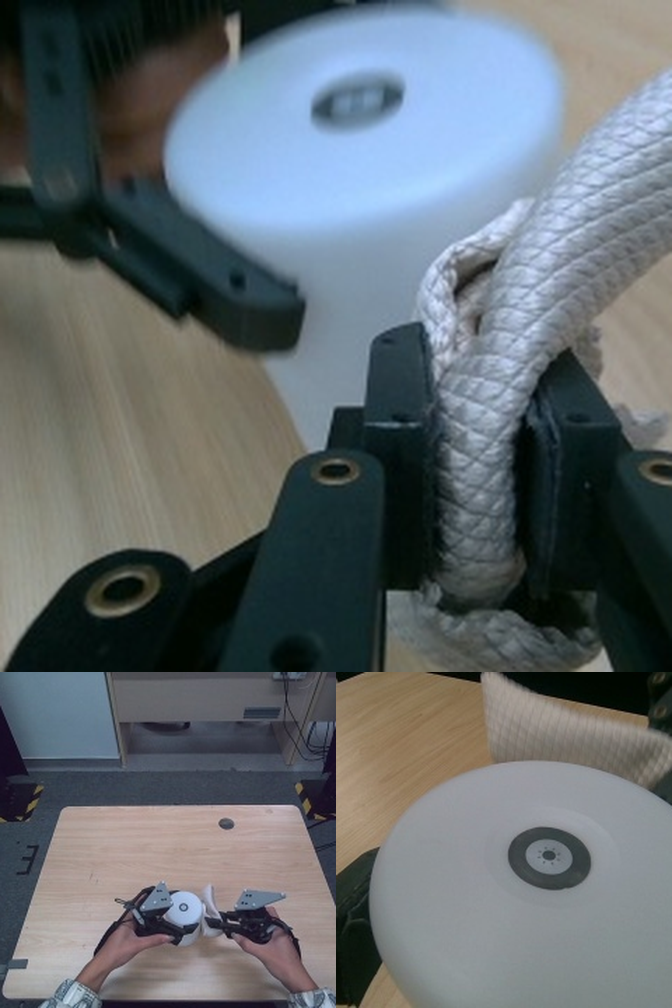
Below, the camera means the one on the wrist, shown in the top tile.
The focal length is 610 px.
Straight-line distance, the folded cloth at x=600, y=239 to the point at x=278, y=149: 2.6 in.
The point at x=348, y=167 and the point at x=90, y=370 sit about 7.7 in from each other.
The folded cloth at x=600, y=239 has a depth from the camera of 3.0 in.
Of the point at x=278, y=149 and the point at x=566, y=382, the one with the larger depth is the point at x=278, y=149.
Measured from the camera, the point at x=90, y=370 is 10.6 in away.
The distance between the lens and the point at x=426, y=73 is 4.9 in.
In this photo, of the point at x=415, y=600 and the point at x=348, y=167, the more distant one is the point at x=348, y=167.
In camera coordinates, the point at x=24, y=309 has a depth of 12.2 in.
